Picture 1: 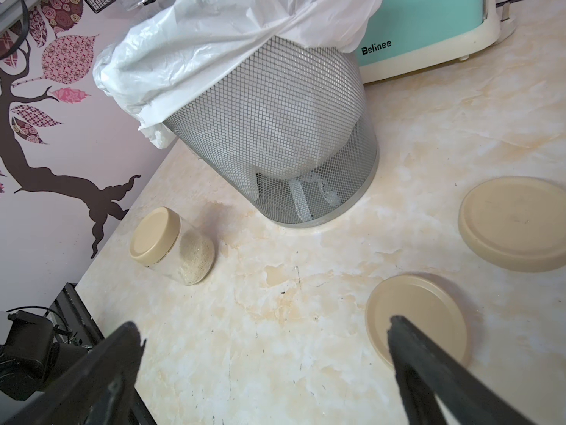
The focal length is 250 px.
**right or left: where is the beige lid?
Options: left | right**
right

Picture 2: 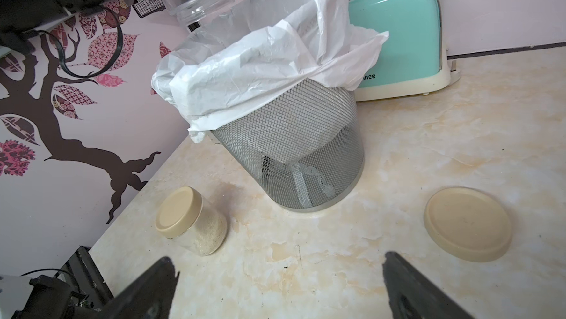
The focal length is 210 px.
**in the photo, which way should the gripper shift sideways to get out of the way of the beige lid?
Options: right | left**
left

